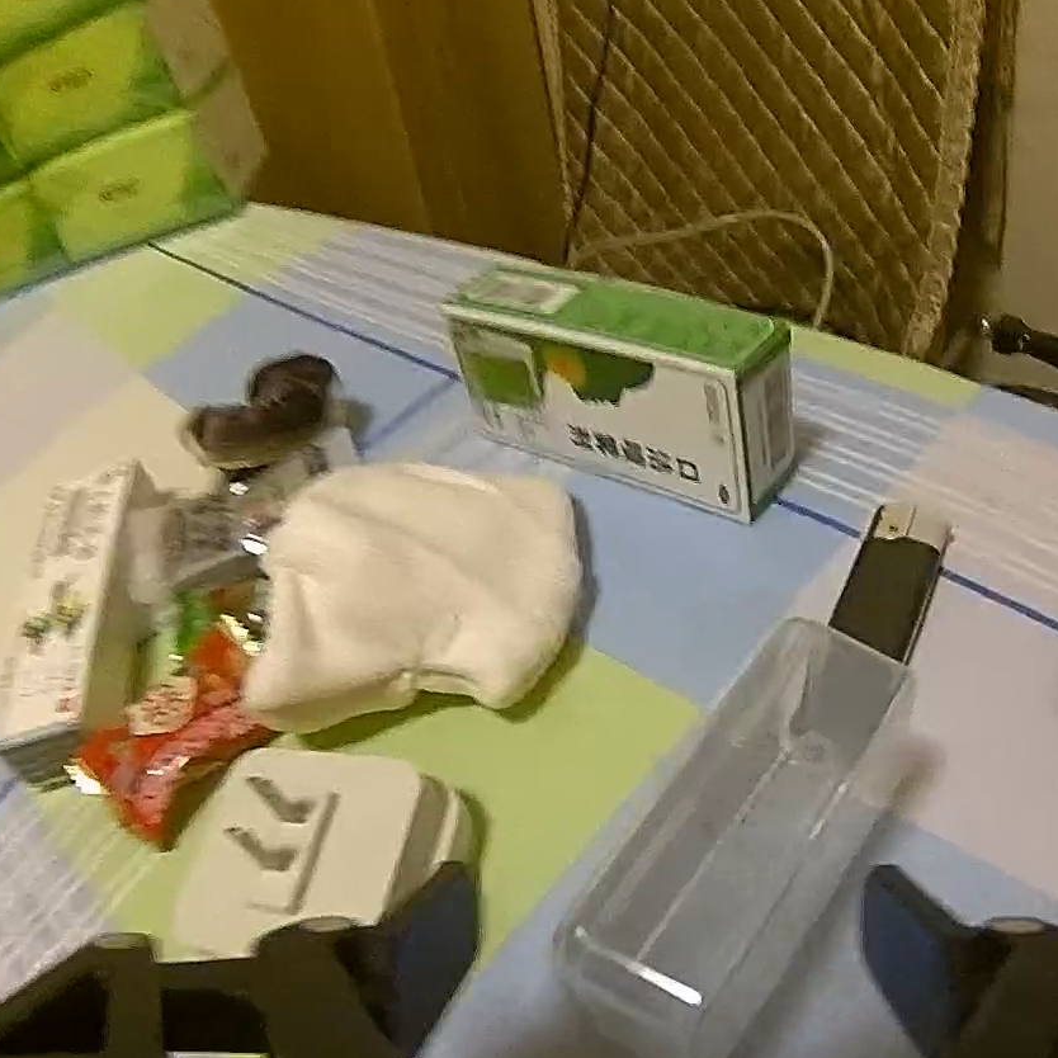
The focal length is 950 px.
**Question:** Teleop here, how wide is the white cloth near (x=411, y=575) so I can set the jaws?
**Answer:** 0.08m

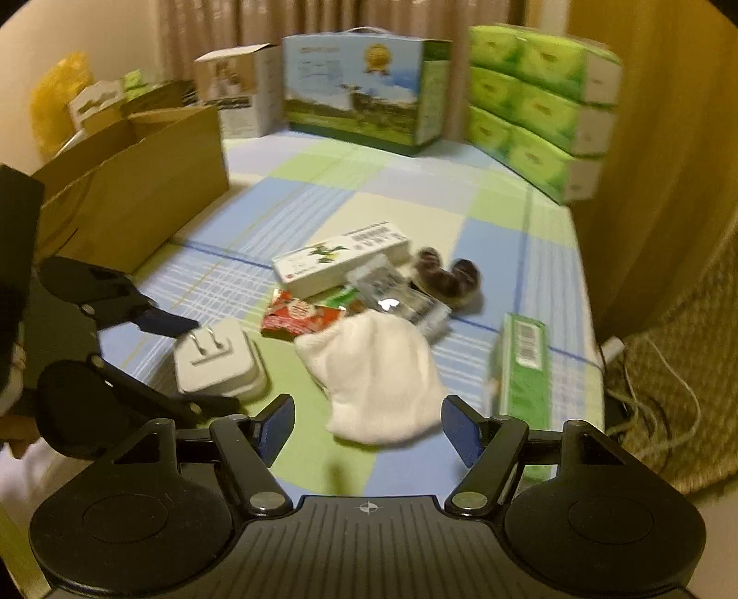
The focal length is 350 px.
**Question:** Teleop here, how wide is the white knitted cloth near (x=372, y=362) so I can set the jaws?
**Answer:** 0.07m

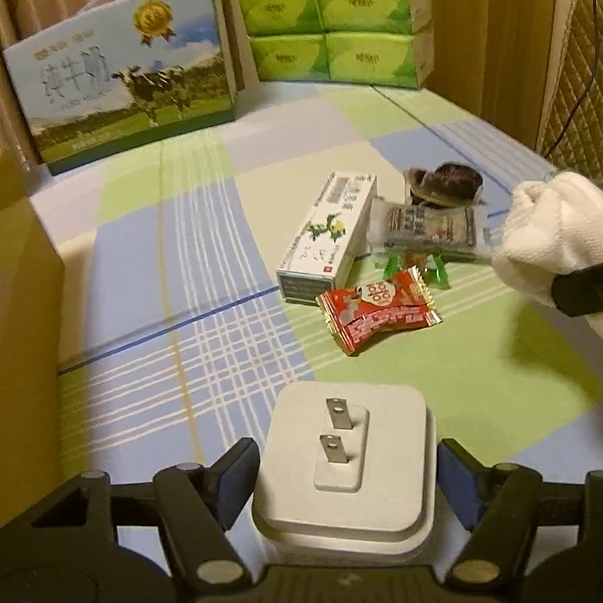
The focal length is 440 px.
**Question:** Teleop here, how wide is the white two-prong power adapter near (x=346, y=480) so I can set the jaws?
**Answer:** 0.06m

